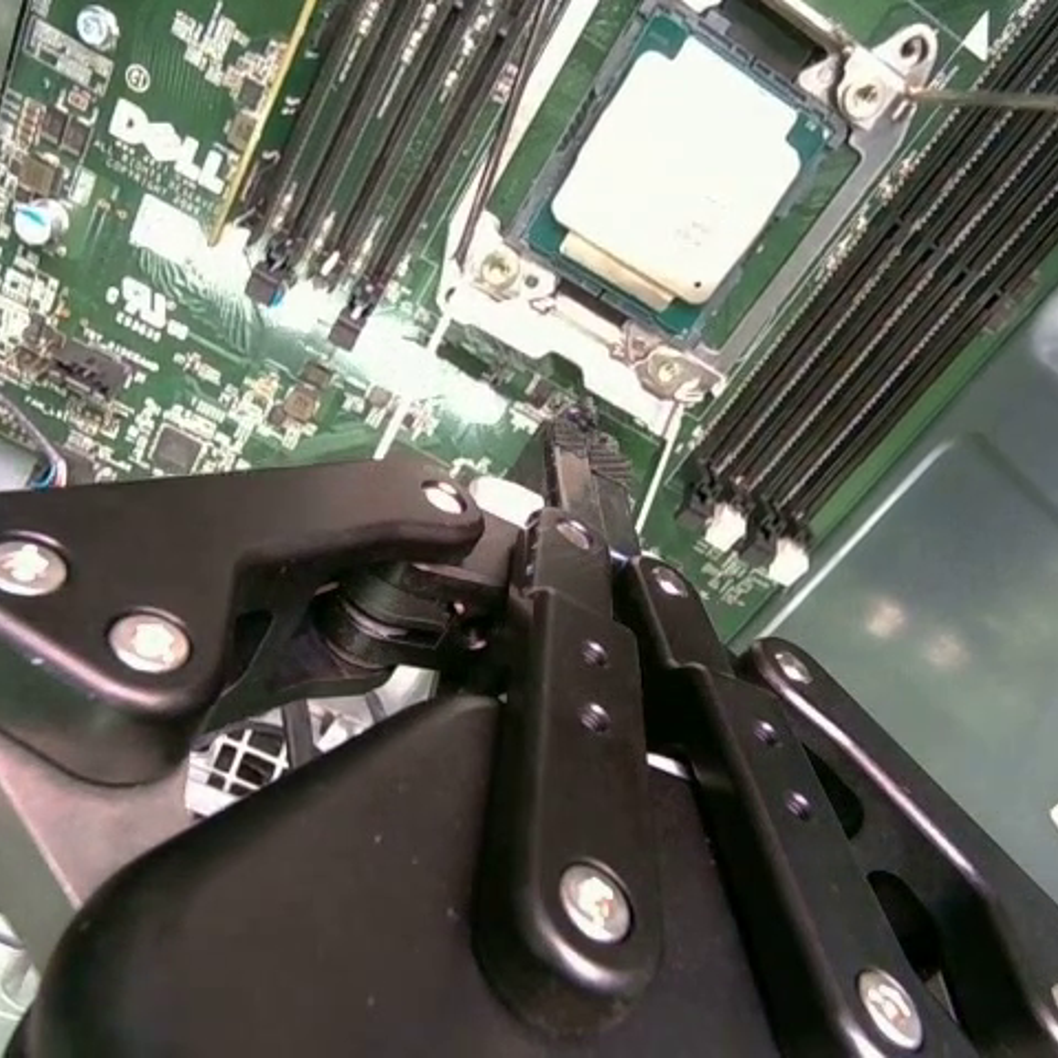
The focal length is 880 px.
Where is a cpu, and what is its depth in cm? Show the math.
Position in the image: (695, 173)
Endpoints: (603, 116), (767, 219)
Span in the image = √((767 − 603)² + (219 − 116)²) = 194 px
Actual span ≈ 4.2 cm
Depth = focal length × actual span ÷ span in the image = 880 × 4.2 ÷ 194 = 19.1 cm
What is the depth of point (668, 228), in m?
0.190
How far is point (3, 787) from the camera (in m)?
0.064
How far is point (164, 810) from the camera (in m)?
0.068
